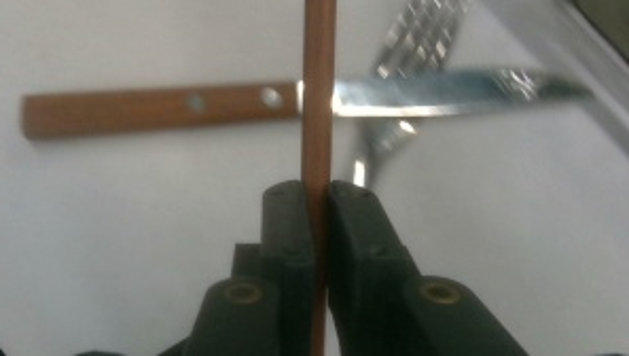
How far is the spot at (x=346, y=13) from me, looking through this camera? Answer in cm.
Answer: Approx. 17.7 centimeters
The fork at (x=426, y=18) from the chopstick at (x=318, y=37), distance? Answer in cm.
Answer: Approx. 10.9 centimeters
Depth of the spot at (x=428, y=153) from the viewer? Answer in cm.
Answer: Approx. 17.5 centimeters
How far is the wooden-handled knife at (x=166, y=111) from where the picture was taken? Answer in cm.
Answer: Approx. 15.7 centimeters
How much distance separates the camera from the spot at (x=37, y=3)? Answer in cm.
Answer: Approx. 16.6 centimeters
What's the straight distance from the spot at (x=189, y=295) over to the wooden-handled knife at (x=166, y=111)? Answer in cm.
Answer: Approx. 6.6 centimeters
